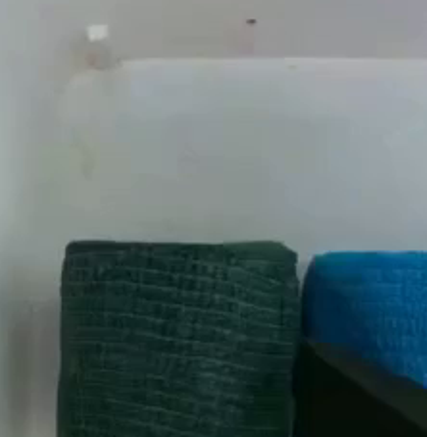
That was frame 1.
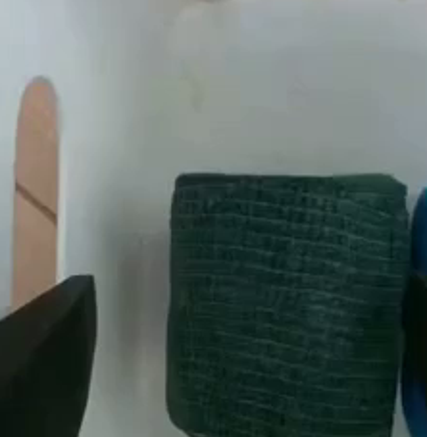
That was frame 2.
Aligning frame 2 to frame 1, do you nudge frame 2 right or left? Left
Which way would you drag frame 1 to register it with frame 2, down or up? Up
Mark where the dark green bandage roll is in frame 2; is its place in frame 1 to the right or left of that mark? Left
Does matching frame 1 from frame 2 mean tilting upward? Yes
